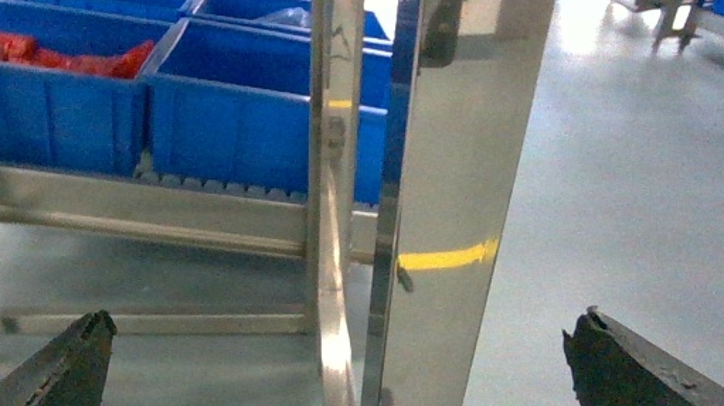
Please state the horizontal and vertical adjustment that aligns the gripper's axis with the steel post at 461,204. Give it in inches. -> 1.8 in to the right, 1.0 in down
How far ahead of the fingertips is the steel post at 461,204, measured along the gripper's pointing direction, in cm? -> approx. 8.6 cm
